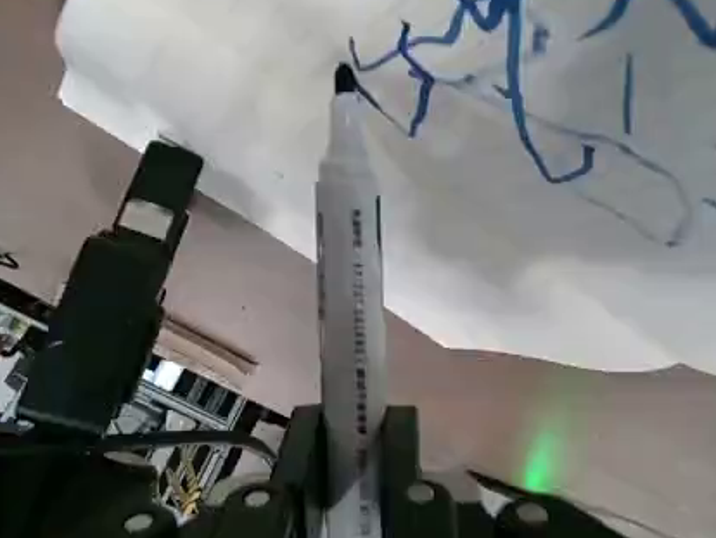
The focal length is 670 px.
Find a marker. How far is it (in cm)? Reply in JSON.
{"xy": [350, 248], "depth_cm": 14.1}
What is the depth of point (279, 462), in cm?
12.3
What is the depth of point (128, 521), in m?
0.10
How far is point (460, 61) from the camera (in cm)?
13.4
